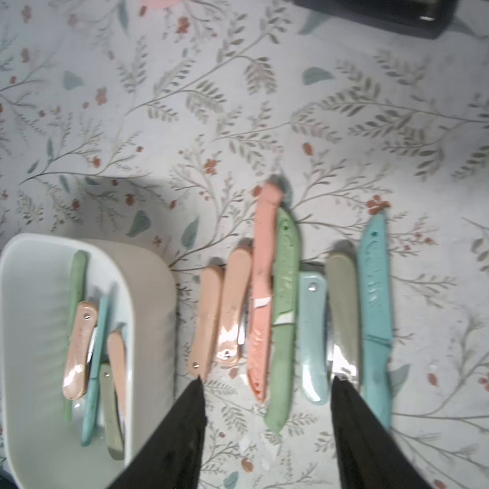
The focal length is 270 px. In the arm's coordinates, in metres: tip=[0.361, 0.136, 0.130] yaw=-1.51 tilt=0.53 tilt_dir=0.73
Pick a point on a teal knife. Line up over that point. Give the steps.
Teal knife: pixel (372, 253)
Spot straight below the gripper: (328, 303)
Error right in the image ~ 0.030 m
Error up in the image ~ 0.037 m
Image right, in the arm's axes = (cos(yaw), sin(yaw)) = (cos(-1.51), sin(-1.51)) = (0.061, -0.998)
Image up, in the arm's axes = (-sin(yaw), cos(yaw)) = (0.998, 0.061)
Move = error right * image right + error up * image up = 0.030 * (0.061, -0.998) + 0.037 * (0.998, 0.061) = (0.039, -0.028) m
New position = tip + move = (0.361, 0.136) + (0.039, -0.028) = (0.400, 0.108) m
Length of the move = sqrt(0.039**2 + (-0.028)**2) = 0.048 m
Lined up before moving (within 0.02 m)? 0.048 >= 0.02, so no
